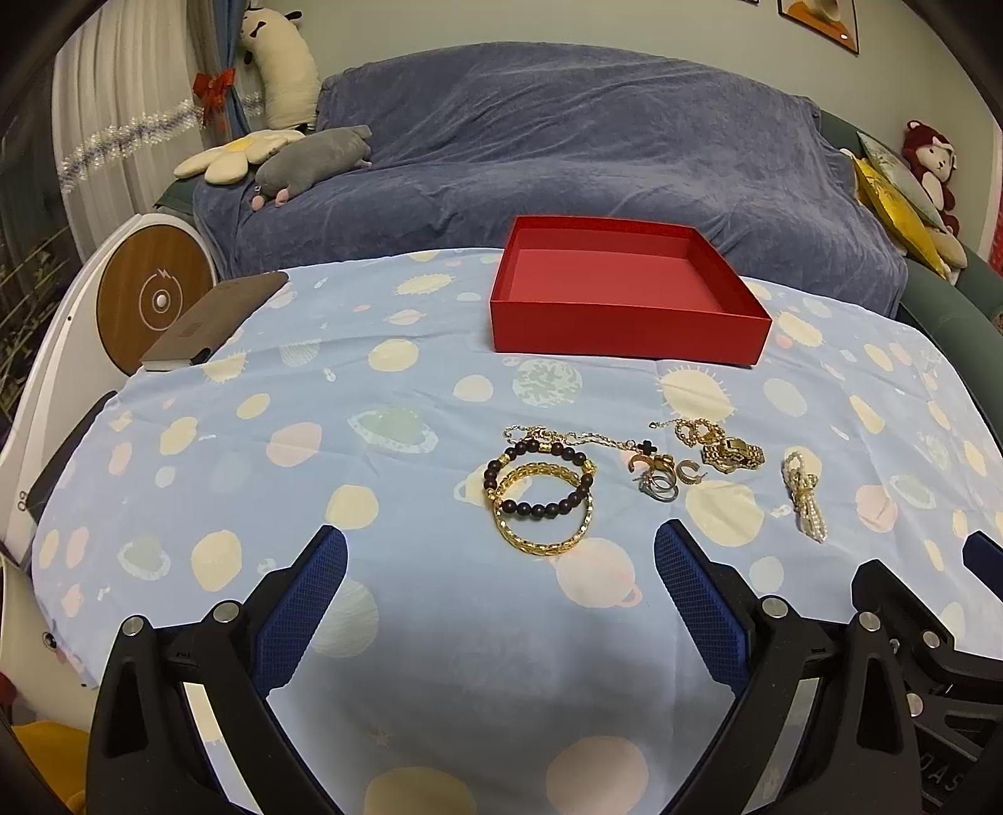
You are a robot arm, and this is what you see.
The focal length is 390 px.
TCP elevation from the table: 7.6 cm.
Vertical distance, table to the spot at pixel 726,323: 4.3 cm.
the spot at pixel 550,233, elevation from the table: 2.2 cm.
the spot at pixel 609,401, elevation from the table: 0.0 cm.
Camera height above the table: 19.5 cm.
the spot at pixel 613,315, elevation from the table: 3.9 cm.
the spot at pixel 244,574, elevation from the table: 0.0 cm.
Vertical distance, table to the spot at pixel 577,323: 3.0 cm.
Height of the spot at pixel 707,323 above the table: 4.0 cm.
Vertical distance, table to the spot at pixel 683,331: 3.0 cm.
